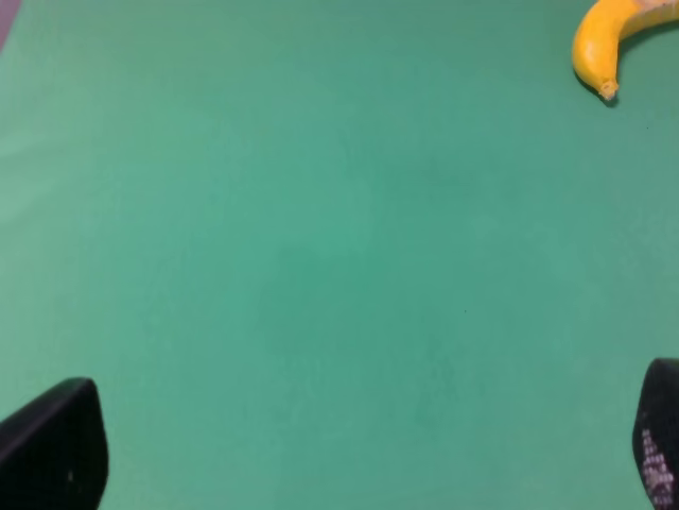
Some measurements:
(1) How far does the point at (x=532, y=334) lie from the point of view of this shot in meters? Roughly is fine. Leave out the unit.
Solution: 0.39
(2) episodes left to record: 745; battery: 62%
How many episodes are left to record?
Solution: 745 episodes
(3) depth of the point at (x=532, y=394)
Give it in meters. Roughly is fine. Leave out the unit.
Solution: 0.37
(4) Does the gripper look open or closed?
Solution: The gripper looks open, with its two dark fingers far apart.
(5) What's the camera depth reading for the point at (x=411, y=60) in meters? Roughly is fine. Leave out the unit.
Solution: 0.51
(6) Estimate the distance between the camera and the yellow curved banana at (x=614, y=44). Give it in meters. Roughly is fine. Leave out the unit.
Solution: 0.49
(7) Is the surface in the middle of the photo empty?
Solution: Yes, it's empty.
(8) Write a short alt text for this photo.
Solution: A banana at the top right of a plain green surface, with two dark gripper fingers at the bottom corners.
